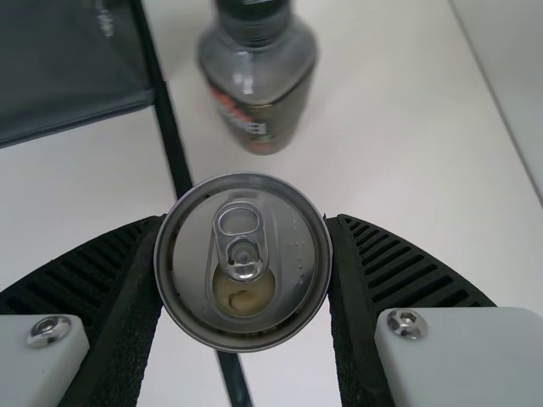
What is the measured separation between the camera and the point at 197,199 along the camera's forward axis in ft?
0.334

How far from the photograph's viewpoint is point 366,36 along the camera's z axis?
1.085 ft

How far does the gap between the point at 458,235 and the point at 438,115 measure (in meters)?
0.114

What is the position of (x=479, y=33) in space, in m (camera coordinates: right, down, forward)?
(0.197, -0.161, 0.312)

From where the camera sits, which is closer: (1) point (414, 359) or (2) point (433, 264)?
(1) point (414, 359)

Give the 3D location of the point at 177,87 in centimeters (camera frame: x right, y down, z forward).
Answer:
(-9.2, -11.3, 32.5)

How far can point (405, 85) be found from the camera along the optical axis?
1.052 ft

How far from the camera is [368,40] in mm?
330

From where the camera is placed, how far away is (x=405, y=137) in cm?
31.2

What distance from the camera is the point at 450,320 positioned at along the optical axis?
6.3 cm

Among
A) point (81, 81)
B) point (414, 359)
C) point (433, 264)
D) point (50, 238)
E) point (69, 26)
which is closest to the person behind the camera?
point (414, 359)

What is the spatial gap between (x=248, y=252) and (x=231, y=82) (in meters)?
0.129

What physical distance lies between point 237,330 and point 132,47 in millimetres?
286

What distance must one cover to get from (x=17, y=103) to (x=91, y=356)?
0.967 feet

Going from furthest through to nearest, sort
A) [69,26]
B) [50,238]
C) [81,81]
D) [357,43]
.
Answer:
[357,43] → [50,238] → [81,81] → [69,26]

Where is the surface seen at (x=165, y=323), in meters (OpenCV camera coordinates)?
(-0.092, 0.104, 0.285)

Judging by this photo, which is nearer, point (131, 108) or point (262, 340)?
point (262, 340)

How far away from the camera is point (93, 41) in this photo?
9.26 inches

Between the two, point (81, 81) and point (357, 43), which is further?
point (357, 43)

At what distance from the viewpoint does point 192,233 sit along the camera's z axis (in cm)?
9.9

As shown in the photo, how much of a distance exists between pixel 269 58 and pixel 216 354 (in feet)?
0.769

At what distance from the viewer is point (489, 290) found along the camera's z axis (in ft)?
0.941

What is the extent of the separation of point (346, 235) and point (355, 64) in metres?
0.274
